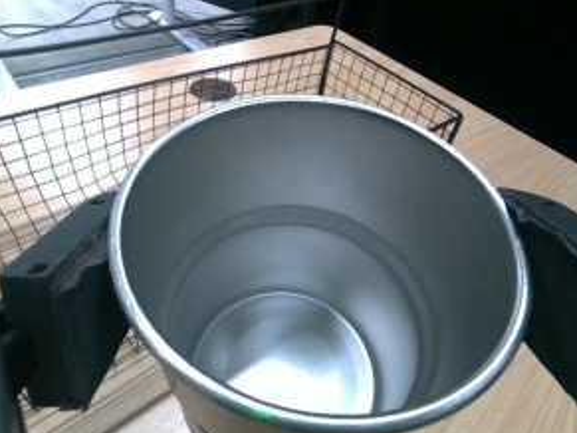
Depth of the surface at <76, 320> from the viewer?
Around 2.7 in
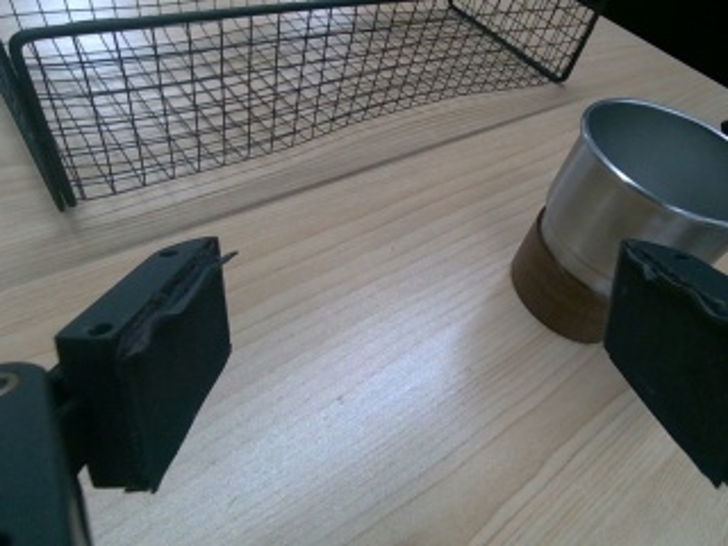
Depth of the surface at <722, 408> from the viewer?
Around 2.8 in
